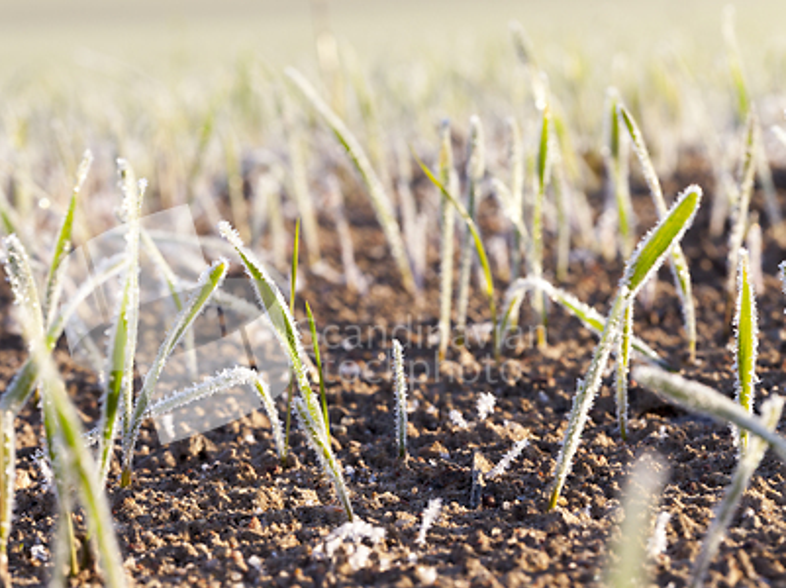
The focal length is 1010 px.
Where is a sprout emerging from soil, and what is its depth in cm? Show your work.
Location: (616, 316)
Edges: (549, 508), (690, 187)
Size in the image = √((690 - 549)² + (508 - 187)²) = 351 px
Physical size ≈ 8.4 cm
Depth = focal length · physical size / size in the image = 1010 · 8.4 / 351 = 24.2 cm
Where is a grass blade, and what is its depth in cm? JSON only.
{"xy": [69, 443], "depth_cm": 19.4}
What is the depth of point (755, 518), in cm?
23.8
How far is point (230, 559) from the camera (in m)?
0.239
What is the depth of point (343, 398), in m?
0.325
